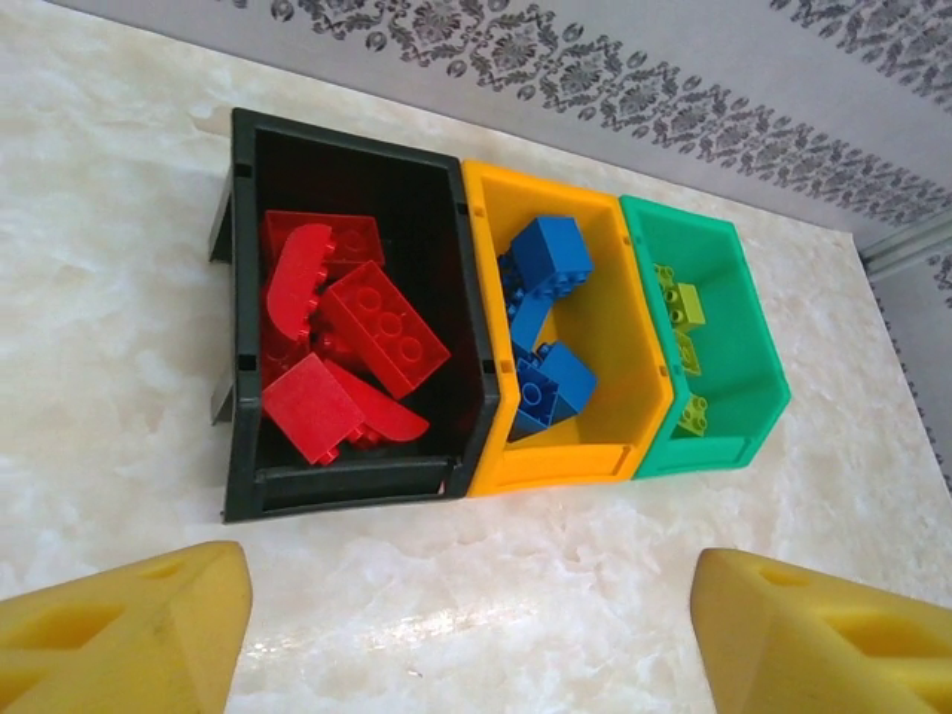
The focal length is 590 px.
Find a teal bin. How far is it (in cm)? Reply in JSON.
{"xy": [741, 383], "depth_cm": 42.8}
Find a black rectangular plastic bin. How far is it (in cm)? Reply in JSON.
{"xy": [289, 164], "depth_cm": 29.2}
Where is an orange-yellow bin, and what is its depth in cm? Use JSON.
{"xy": [603, 320], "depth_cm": 38.0}
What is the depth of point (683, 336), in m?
0.452
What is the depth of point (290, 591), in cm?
28.1
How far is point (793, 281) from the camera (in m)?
0.624
